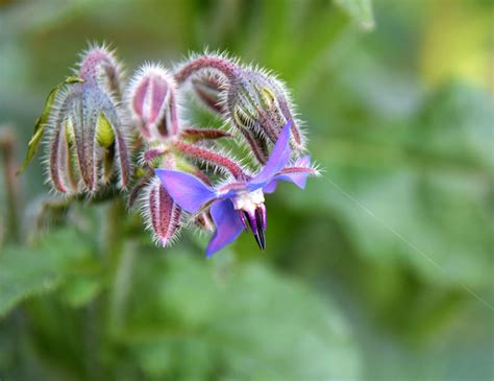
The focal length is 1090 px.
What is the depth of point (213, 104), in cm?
20.3
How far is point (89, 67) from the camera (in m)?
0.19
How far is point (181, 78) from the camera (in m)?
0.19
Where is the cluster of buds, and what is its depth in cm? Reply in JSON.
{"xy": [176, 143], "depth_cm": 18.5}
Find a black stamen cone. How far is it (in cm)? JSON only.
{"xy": [260, 230], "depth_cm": 17.9}
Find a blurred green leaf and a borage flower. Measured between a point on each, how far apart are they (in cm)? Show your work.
Blurred green leaf: at (233, 324), depth ≈ 25.4 cm
Borage flower: at (239, 193), depth ≈ 17.2 cm
Offset in the image plane ≈ 3.1 cm
Depth offset = 25.4 - 17.2 = 8.2 cm
Total distance = sqrt(offset in the image plane^2 + depth offset^2) = sqrt(3.1^2 + 8.2^2) = 8.8 cm
